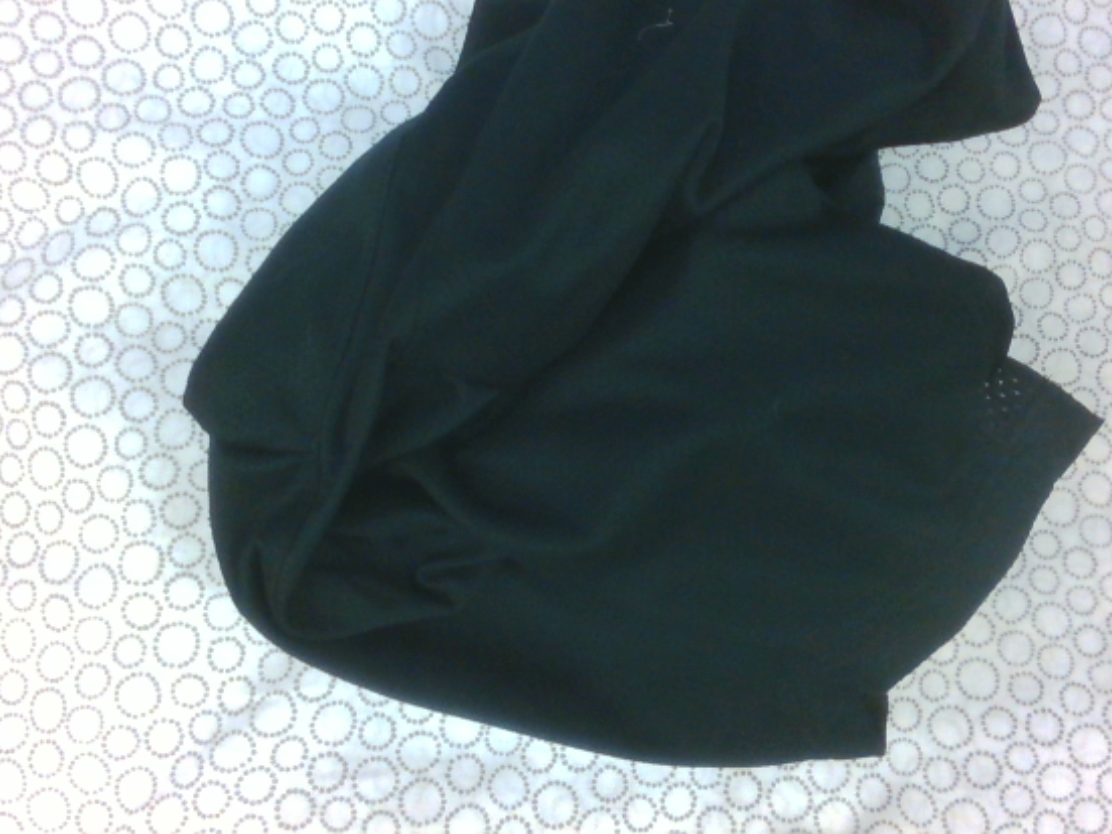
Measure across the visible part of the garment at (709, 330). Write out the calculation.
Actual size ~ 26.4 cm
Edge pixels: (406, 123), (1021, 544)
Apparent size = sqrt((1021 - 406)**2 + (544 - 123)**2) = 745 px
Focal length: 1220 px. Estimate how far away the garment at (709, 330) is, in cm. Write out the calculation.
Distance from the camera = focal length * actual size / apparent size = 1220 * 26.4 / 745 = 43.2 cm
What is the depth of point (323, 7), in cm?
51.7
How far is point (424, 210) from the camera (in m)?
0.406
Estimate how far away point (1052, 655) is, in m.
0.488
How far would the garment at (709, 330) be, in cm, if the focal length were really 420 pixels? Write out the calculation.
Distance from the camera = focal length * actual size / apparent size = 420 * 26.4 / 745 = 14.9 cm
